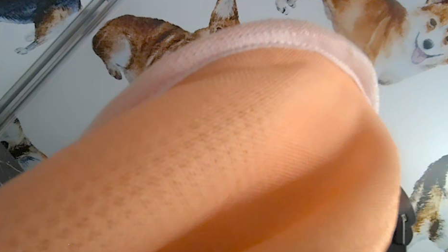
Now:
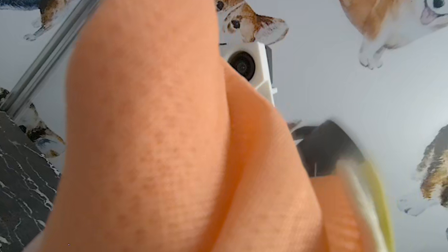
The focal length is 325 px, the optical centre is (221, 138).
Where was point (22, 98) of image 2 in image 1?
[6, 112]
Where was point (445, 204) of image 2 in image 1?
[433, 238]
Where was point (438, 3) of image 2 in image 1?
[427, 45]
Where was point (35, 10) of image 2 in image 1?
[29, 24]
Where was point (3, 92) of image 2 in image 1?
out of view
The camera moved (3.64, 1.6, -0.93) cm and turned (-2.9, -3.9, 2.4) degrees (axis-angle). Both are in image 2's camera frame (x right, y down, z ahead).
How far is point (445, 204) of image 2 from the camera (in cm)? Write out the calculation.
Same point in image 1: (433, 238)
Lens distortion: small, but non-square pixels can throw off triangulation
Depth by eye ≈ 65.8 cm
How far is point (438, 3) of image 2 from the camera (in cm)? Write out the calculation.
Same point in image 1: (427, 45)
Lens distortion: small, but non-square pixels can throw off triangulation
Depth by eye ≈ 65.0 cm
